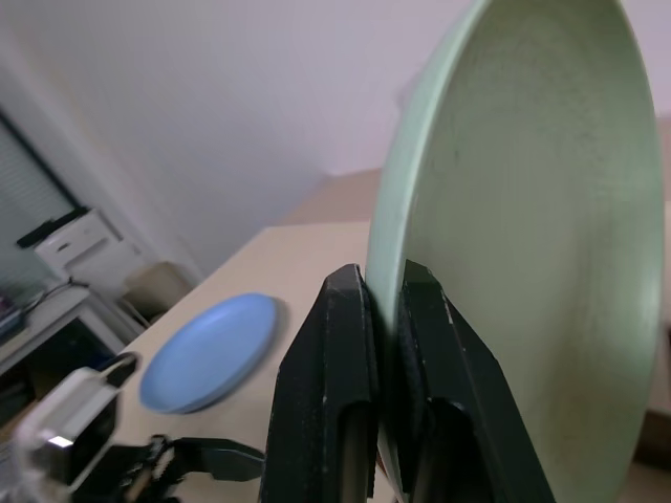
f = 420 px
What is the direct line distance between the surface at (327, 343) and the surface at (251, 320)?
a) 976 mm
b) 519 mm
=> b)
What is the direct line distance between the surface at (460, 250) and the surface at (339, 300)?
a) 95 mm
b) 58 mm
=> b)
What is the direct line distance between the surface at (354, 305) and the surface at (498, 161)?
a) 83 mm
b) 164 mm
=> a)
